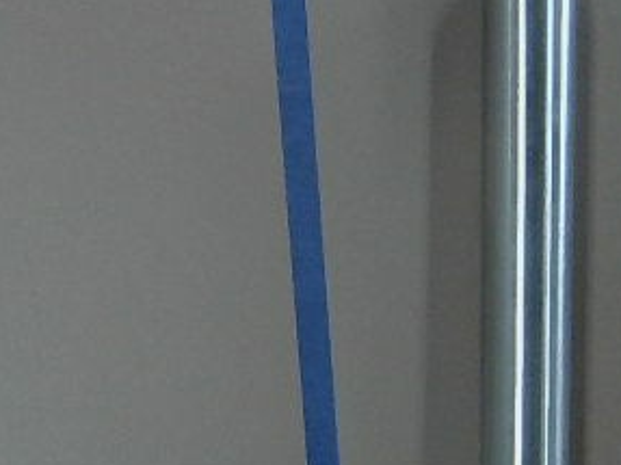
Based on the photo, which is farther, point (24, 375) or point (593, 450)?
point (593, 450)

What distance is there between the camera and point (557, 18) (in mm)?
287

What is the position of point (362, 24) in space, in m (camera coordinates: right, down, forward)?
(0.015, -0.060, 0.295)

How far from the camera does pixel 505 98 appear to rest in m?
0.29

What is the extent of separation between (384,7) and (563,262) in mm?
89

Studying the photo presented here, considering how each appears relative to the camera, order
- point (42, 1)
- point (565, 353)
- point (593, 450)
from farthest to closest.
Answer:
point (593, 450), point (565, 353), point (42, 1)

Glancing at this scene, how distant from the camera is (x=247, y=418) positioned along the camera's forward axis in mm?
306

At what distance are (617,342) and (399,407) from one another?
0.07 m

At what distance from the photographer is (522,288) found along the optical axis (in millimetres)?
295

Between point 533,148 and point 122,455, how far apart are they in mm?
150

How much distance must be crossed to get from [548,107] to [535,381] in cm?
7.8

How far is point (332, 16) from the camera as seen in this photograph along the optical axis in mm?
293

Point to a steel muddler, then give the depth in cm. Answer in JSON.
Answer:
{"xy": [526, 277], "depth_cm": 29.5}

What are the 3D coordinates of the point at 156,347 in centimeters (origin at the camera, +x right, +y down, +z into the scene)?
(-4.6, 3.4, 29.9)

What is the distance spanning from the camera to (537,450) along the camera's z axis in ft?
0.99

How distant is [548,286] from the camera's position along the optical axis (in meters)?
0.30

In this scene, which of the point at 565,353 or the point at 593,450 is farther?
the point at 593,450

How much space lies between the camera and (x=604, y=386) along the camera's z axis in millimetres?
322
